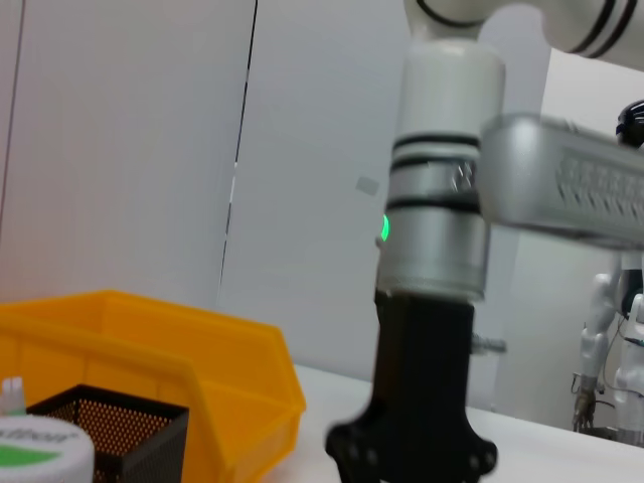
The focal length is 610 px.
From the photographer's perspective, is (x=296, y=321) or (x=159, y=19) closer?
(x=159, y=19)

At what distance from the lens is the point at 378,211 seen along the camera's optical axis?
2.754 ft

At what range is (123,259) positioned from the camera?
0.683 meters

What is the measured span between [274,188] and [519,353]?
2013mm

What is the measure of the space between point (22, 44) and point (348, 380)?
549 millimetres

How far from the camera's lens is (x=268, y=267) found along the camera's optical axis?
88.7cm

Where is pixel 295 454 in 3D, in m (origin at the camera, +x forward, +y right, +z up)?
(0.569, -0.018, -0.194)

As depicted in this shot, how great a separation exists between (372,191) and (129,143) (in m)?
0.333

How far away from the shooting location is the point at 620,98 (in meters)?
2.467

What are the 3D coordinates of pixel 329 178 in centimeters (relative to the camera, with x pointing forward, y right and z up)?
(85.9, 2.0, 9.3)

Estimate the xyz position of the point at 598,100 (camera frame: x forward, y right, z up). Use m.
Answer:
(2.493, 1.138, 0.582)

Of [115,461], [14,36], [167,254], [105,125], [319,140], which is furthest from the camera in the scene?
[319,140]

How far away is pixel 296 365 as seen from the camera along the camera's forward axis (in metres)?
0.861

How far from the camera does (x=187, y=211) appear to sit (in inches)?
31.43

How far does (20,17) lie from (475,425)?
0.623 metres

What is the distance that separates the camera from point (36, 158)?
0.545m

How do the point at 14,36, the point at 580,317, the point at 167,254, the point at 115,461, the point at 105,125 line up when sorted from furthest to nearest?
the point at 580,317 → the point at 167,254 → the point at 105,125 → the point at 14,36 → the point at 115,461

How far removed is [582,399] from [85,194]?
2.197 metres

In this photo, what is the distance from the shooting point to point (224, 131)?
33.96 inches

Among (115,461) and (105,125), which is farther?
(105,125)

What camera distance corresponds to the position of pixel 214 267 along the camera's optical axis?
0.891 metres

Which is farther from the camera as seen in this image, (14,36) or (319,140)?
(319,140)

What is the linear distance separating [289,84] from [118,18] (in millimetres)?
302
